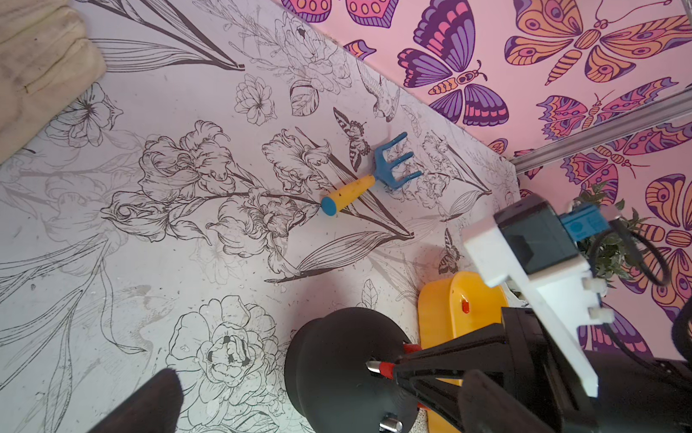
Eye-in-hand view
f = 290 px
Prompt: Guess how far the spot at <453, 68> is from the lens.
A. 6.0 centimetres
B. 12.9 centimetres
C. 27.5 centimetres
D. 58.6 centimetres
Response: D. 58.6 centimetres

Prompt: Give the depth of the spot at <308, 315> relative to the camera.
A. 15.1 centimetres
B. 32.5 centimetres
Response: B. 32.5 centimetres

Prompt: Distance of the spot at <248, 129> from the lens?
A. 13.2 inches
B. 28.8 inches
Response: A. 13.2 inches

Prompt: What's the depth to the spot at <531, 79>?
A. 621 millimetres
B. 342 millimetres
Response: A. 621 millimetres

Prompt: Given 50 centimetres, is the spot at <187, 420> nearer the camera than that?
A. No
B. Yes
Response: B. Yes

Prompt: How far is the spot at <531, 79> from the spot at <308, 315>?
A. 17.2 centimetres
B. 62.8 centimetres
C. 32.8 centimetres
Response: B. 62.8 centimetres

